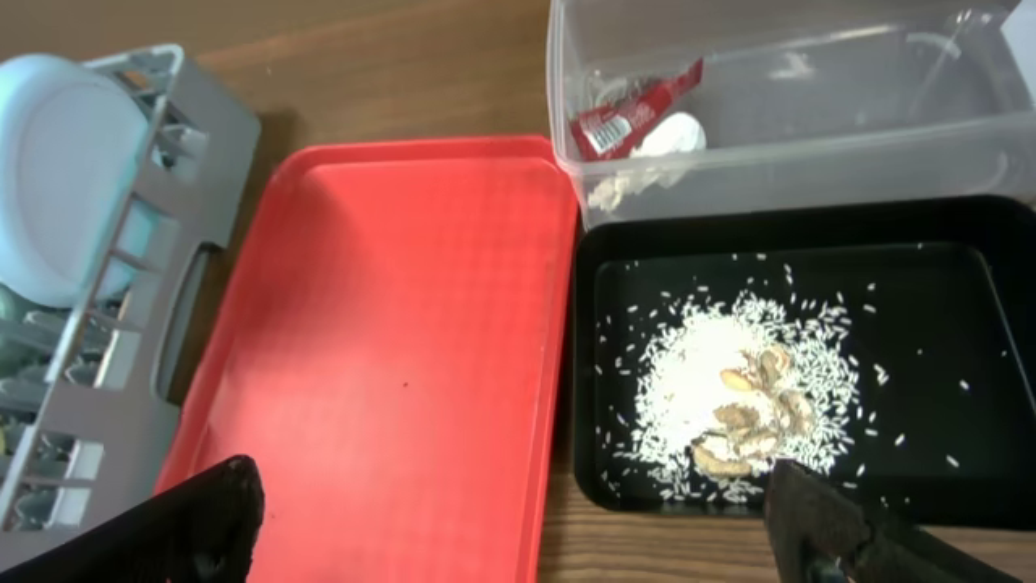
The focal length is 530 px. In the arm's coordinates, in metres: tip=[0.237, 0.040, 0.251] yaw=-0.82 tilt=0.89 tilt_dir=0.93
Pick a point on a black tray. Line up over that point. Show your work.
Black tray: at (972, 276)
Spot straight below the gripper: (605, 520)
Offset right in the image ~ 0.239 m
Offset up in the image ~ 0.140 m
Image right, in the arm's axes = (cos(yaw), sin(yaw)) = (cos(-0.82), sin(-0.82)) = (0.682, -0.731)
Image up, in the arm's axes = (-sin(yaw), cos(yaw)) = (0.731, 0.682)
Move = offset right * image right + offset up * image up = 0.239 * (0.682, -0.731) + 0.140 * (0.731, 0.682) = (0.265, -0.079) m
Goal = tip + move = (0.237, 0.040) + (0.265, -0.079) = (0.502, -0.039) m
Distance to move = sqrt(0.265**2 + (-0.079)**2) = 0.277 m
Lined up before the move (within 0.02 m)? 0.277 >= 0.02, so no
